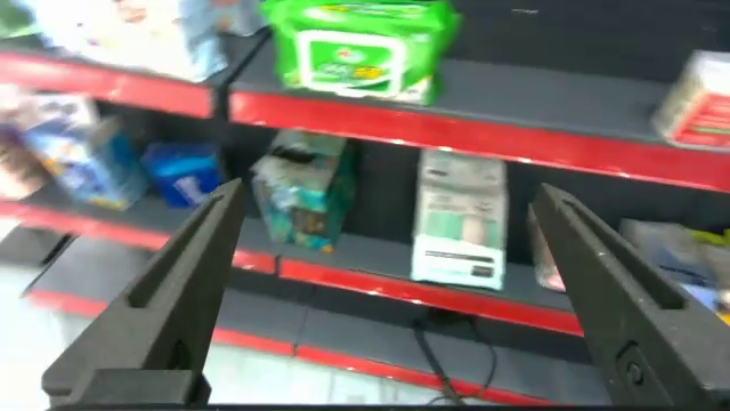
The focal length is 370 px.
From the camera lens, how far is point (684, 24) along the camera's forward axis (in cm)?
58.0

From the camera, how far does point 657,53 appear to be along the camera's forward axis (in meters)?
0.535

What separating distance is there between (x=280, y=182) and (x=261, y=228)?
0.714 ft

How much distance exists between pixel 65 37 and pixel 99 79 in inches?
2.44

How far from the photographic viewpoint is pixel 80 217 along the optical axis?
1.002 metres

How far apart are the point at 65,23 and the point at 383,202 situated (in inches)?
25.08

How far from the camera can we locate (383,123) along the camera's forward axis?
17.98 inches

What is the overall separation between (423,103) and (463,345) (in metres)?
0.837

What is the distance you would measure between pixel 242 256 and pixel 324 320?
1.293ft

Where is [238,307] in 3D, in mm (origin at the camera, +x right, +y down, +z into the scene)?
(-389, 298, 1172)

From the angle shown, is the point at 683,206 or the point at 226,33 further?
the point at 683,206

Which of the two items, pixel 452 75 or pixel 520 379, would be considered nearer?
pixel 452 75

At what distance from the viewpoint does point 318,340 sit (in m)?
1.102

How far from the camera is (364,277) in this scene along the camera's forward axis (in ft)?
2.577

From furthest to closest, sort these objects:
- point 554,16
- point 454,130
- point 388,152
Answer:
point 388,152 > point 554,16 > point 454,130

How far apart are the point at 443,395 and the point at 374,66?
0.913m

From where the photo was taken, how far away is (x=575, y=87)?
0.479 meters

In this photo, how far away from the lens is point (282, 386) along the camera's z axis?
45.40 inches

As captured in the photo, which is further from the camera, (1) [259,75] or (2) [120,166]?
(2) [120,166]

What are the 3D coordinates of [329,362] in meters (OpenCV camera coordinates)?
(-0.100, 0.437, 1.094)

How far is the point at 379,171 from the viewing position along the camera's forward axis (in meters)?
0.885

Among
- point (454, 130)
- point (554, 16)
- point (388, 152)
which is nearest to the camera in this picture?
point (454, 130)

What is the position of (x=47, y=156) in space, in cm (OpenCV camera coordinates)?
(-78.9, -13.8, 93.3)
